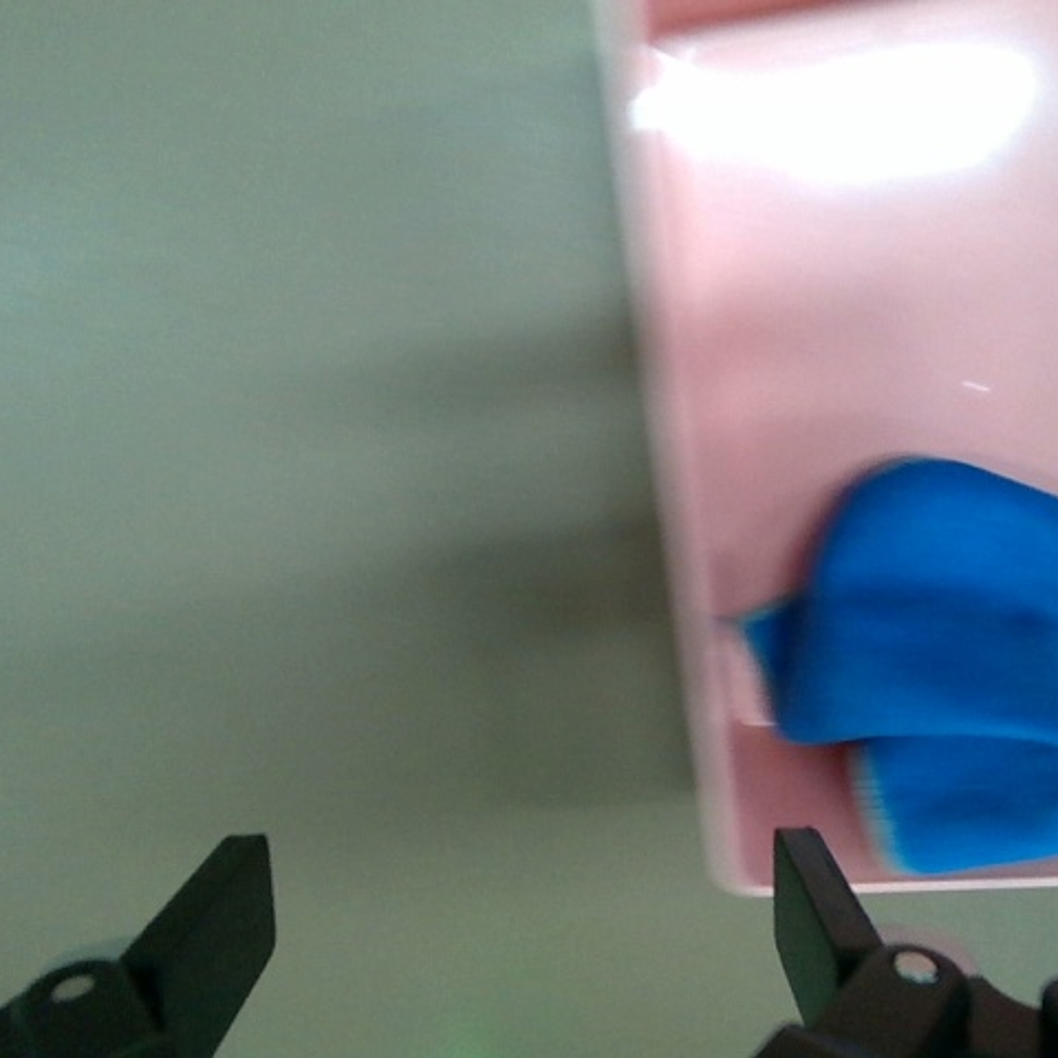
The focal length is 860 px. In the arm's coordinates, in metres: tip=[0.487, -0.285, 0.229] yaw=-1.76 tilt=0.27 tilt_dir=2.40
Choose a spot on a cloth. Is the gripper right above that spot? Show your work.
Cloth: at (975, 686)
Spot straight below the gripper: (627, 492)
Gap right in the picture ~ 0.132 m
Gap up in the picture ~ -0.046 m
Picture right, in the arm's axes = (cos(yaw), sin(yaw)) = (cos(-1.76), sin(-1.76)) = (-0.188, -0.982)
Picture up, in the arm's axes = (-sin(yaw), cos(yaw)) = (0.982, -0.188)
Move = gap right * picture right + gap up * picture up = 0.132 * (-0.188, -0.982) + (-0.046) * (0.982, -0.188) = (-0.070, -0.121) m
New position = tip + move = (0.487, -0.285) + (-0.070, -0.121) = (0.417, -0.406) m
Length of the move = sqrt((-0.070)**2 + (-0.121)**2) = 0.140 m
Lined up (within 0.02 m)? 0.140 >= 0.02, so no
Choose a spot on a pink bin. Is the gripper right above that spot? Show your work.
Pink bin: at (929, 331)
Spot straight below the gripper: (627, 492)
Gap right in the picture ~ 0.119 m
Gap up in the picture ~ 0.071 m
Picture right, in the arm's axes = (cos(yaw), sin(yaw)) = (cos(-1.76), sin(-1.76)) = (-0.188, -0.982)
Picture up, in the arm's axes = (-sin(yaw), cos(yaw)) = (0.982, -0.188)
Move = gap right * picture right + gap up * picture up = 0.119 * (-0.188, -0.982) + 0.071 * (0.982, -0.188) = (0.047, -0.130) m
New position = tip + move = (0.487, -0.285) + (0.047, -0.130) = (0.534, -0.415) m
Length of the move = sqrt(0.047**2 + (-0.130)**2) = 0.138 m
Lined up (within 0.02 m)? 0.138 >= 0.02, so no
